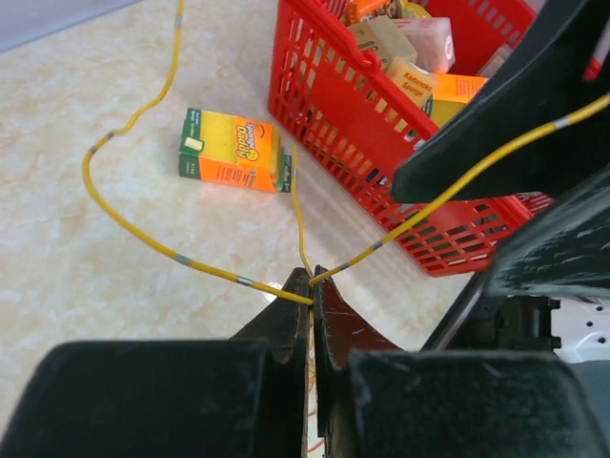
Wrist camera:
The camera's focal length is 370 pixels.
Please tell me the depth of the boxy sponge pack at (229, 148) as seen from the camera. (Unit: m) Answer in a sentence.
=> The camera sees the boxy sponge pack at (229, 148) at a depth of 0.484 meters.
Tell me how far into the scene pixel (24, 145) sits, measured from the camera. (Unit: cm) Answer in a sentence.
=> The depth of pixel (24, 145) is 47.2 centimeters.
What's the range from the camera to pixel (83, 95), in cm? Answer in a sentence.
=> Pixel (83, 95) has a depth from the camera of 51.9 centimeters.
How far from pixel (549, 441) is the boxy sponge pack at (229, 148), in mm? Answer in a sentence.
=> Taking depth into account, the boxy sponge pack at (229, 148) and pixel (549, 441) are 487 millimeters apart.
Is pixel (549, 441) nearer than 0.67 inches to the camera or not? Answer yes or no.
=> No.
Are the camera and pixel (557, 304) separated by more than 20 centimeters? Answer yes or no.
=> Yes.
